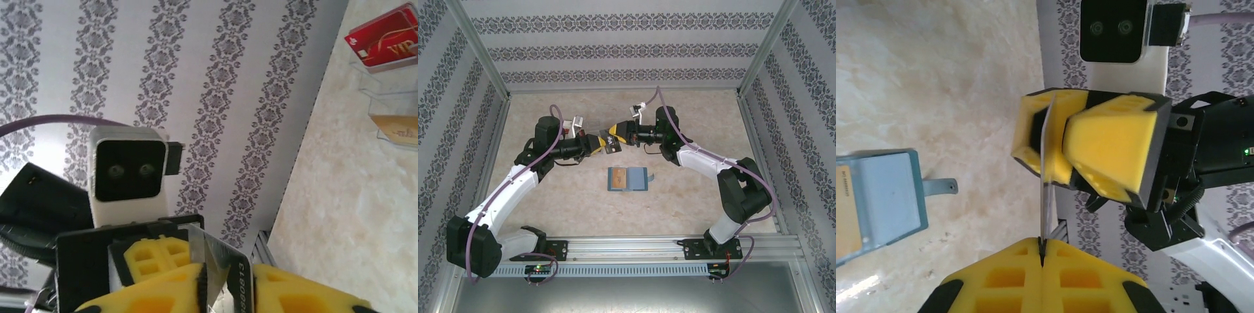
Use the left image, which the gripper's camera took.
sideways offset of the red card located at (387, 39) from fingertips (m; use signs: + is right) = 0.156
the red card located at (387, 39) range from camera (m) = 0.265
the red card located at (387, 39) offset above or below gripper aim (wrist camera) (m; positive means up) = 0.073
